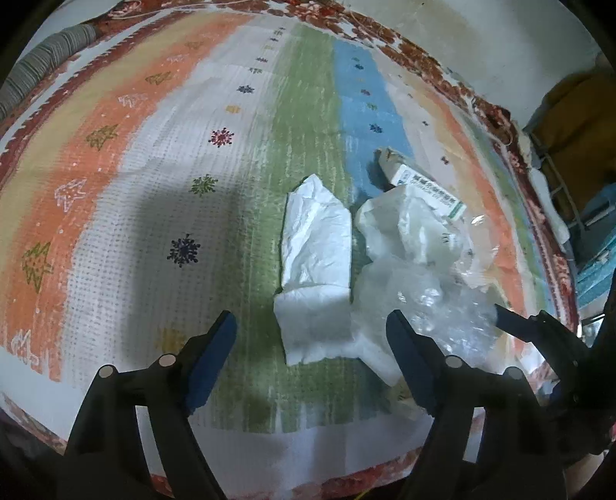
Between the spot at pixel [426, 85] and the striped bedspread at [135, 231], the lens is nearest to the striped bedspread at [135, 231].
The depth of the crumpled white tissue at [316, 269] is six inches.
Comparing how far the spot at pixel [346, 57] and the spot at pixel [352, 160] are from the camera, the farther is the spot at pixel [346, 57].
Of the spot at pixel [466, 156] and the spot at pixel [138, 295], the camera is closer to the spot at pixel [138, 295].
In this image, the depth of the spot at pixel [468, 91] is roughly twenty-seven inches.
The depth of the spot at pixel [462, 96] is twenty-six inches.
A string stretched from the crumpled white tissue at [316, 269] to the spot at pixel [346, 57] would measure twenty-one inches.
